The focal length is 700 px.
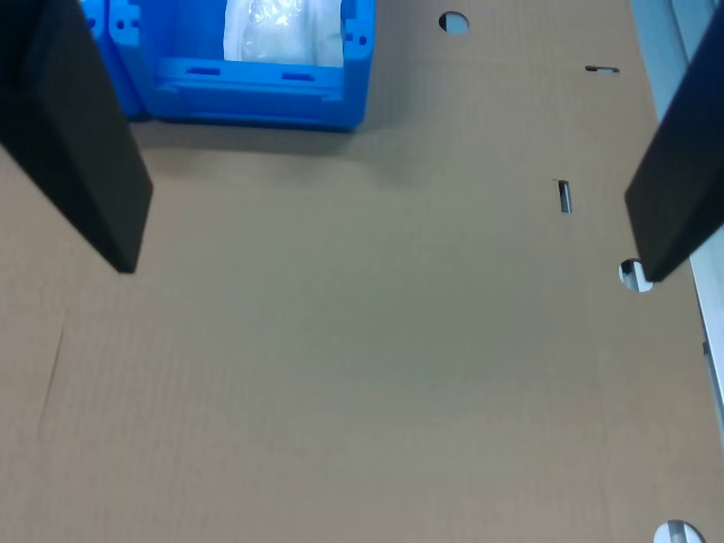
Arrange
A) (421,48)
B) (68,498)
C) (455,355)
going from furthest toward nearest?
(421,48)
(455,355)
(68,498)

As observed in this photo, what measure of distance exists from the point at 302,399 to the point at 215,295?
8.7 cm

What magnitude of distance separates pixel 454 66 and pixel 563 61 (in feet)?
0.294

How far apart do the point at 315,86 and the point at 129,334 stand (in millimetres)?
193

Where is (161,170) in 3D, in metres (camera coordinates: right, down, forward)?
(-0.138, -0.068, 0.475)

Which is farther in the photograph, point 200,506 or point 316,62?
point 316,62

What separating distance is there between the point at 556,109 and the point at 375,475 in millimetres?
309

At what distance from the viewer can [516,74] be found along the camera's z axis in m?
0.547

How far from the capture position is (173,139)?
1.599ft

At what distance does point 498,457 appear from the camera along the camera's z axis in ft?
1.341

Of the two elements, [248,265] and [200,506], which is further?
[248,265]

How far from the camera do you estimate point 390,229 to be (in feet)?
1.549

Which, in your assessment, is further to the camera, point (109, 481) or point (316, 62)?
point (316, 62)

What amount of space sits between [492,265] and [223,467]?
0.213m

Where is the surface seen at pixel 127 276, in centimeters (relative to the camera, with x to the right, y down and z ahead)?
(-14.8, 0.4, 43.7)

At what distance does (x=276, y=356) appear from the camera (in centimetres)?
42.3

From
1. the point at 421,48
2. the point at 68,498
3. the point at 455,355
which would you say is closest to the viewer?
the point at 68,498

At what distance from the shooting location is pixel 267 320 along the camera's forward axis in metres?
0.433

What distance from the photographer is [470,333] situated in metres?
0.443

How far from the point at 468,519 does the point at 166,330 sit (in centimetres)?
20.8

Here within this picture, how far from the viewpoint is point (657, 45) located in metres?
0.575

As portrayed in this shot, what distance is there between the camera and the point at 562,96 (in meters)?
0.541

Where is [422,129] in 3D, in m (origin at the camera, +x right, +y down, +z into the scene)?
(0.042, -0.103, 0.514)
